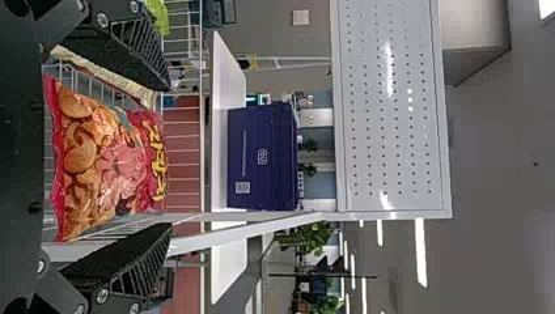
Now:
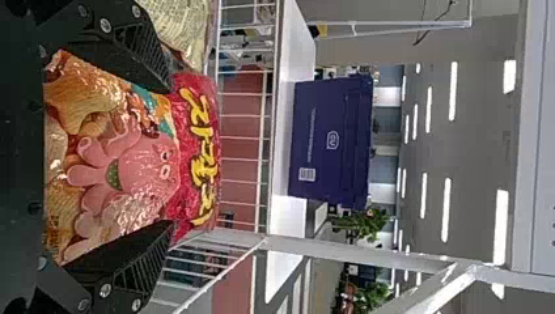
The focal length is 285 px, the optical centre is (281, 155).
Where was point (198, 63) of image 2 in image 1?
[149, 103]
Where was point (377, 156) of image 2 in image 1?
[318, 173]
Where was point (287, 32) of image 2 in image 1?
[217, 65]
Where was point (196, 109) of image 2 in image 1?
[152, 132]
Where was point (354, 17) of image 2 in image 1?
[276, 53]
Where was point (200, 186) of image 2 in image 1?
[157, 176]
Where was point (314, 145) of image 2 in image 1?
[247, 162]
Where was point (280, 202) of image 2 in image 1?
[221, 213]
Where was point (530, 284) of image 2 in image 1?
[347, 217]
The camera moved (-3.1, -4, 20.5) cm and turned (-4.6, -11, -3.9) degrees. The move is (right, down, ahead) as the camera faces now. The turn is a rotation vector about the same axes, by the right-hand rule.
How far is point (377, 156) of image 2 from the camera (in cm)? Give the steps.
Match in image 1: (318, 173)
Lens distortion: small
Without the rotation = (318, 173) rotated by (4.6, 11, 3.9) degrees = (375, 155)
Disparity in x = 375 - 377 = -2 px, too small to triangulate
Estimated depth: about 819.3 cm
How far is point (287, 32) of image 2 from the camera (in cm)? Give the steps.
Match in image 1: (217, 65)
Lens distortion: small
Without the rotation = (217, 65) rotated by (4.6, 11, 3.9) degrees = (279, 39)
Disparity in x = 279 - 287 = -8 px, too small to triangulate
Estimated depth: about 110.3 cm
